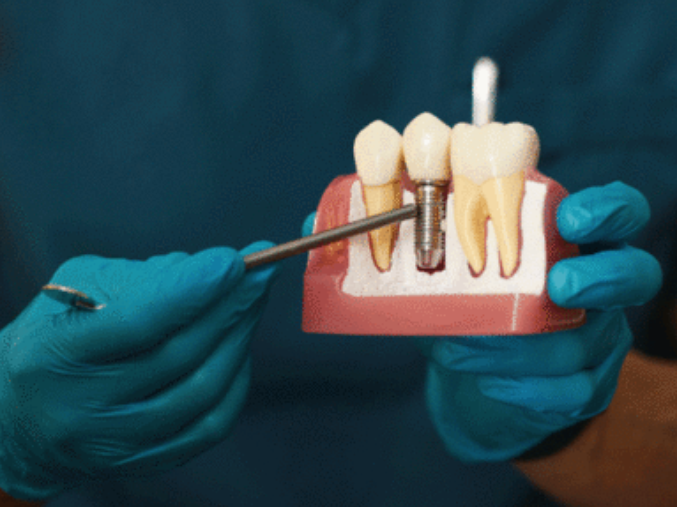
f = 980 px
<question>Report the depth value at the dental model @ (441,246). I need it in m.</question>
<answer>0.364 m</answer>
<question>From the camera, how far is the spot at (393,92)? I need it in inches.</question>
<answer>17.9 in</answer>
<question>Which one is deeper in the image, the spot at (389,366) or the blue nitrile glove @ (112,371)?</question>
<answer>the spot at (389,366)</answer>
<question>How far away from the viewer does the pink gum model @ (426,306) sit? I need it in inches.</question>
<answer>14.1 in</answer>
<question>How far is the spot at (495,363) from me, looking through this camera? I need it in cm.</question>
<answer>37.4 cm</answer>
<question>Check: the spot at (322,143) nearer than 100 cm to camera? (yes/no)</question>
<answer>yes</answer>
